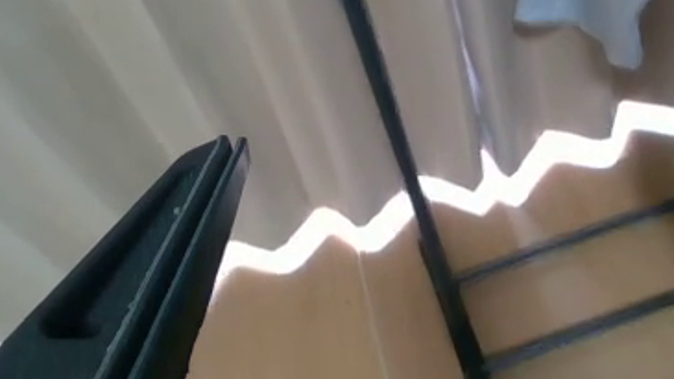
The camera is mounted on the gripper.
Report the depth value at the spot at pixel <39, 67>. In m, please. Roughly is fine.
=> 0.75 meters
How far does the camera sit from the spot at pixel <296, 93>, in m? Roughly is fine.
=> 0.79 meters
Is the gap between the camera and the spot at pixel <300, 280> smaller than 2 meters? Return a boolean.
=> true
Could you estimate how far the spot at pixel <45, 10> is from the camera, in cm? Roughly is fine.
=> 71 centimeters
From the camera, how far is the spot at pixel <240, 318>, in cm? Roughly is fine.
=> 103 centimeters
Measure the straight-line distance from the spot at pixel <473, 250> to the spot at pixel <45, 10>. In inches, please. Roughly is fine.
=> 26 inches
